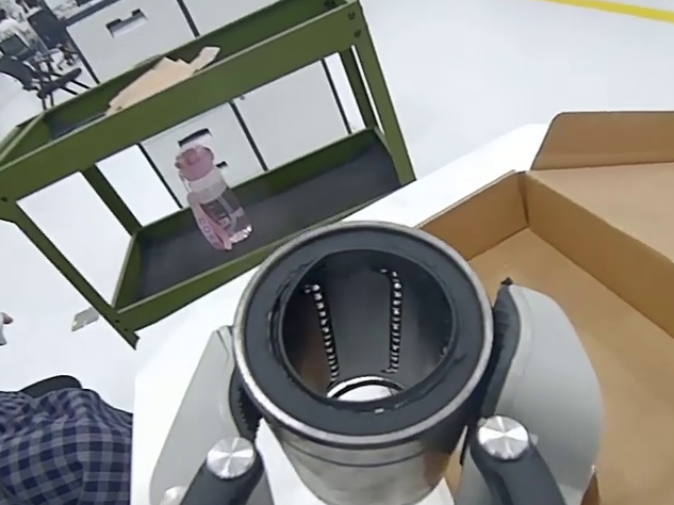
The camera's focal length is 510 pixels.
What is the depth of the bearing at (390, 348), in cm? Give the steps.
True span ≈ 5.3 cm
Edge pixels: (268, 424), (484, 290)
Span in pixels = √((484 − 268)² + (424 − 290)²) = 254 px
Depth = focal length × true span / span in pixels = 510 × 5.3 / 254 = 10.6 cm
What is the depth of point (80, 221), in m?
2.714
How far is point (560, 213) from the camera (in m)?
0.450
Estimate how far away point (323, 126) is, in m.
1.991
